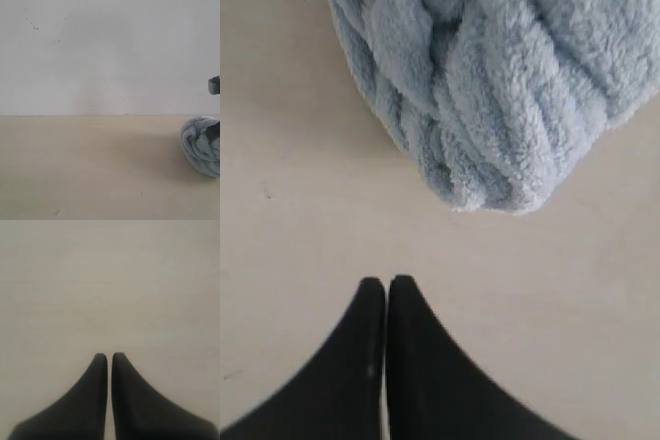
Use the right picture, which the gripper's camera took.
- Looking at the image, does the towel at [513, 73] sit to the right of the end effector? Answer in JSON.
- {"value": true}
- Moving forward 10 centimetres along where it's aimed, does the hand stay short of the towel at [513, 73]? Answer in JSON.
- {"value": false}
